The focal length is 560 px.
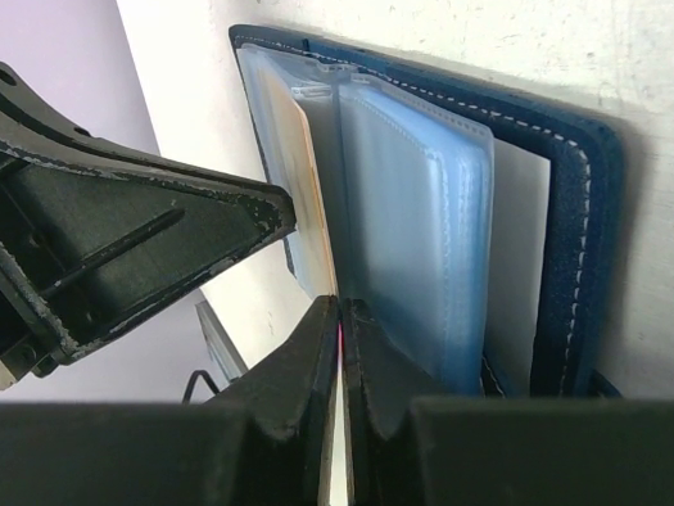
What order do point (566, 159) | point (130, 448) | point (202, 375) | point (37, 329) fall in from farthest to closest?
point (202, 375) > point (37, 329) > point (566, 159) > point (130, 448)

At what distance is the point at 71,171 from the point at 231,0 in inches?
3.73

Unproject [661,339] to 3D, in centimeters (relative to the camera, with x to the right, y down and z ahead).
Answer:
(4.6, 1.2, 7.8)

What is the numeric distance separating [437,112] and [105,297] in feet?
0.44

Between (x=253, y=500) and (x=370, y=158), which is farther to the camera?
(x=370, y=158)

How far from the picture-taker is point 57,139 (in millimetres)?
187

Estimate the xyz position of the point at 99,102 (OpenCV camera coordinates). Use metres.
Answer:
(-0.273, -0.174, 0.642)

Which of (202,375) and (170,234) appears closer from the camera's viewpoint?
(170,234)

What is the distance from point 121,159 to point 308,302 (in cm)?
10.3

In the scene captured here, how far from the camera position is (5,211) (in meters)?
0.17

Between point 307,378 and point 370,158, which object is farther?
point 370,158

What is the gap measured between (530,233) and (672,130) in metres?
0.03

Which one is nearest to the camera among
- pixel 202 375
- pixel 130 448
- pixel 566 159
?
pixel 130 448

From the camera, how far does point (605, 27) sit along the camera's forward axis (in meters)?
0.07

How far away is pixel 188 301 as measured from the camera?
761mm

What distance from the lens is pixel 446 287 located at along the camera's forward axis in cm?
9.6

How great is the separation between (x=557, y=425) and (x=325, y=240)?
0.372ft

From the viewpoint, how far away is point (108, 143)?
0.19 metres

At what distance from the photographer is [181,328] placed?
768 mm

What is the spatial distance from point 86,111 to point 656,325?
67.4cm

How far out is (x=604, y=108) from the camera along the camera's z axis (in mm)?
75

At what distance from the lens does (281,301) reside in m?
0.30

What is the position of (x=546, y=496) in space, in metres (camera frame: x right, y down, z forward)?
(0.012, 0.013, 0.031)
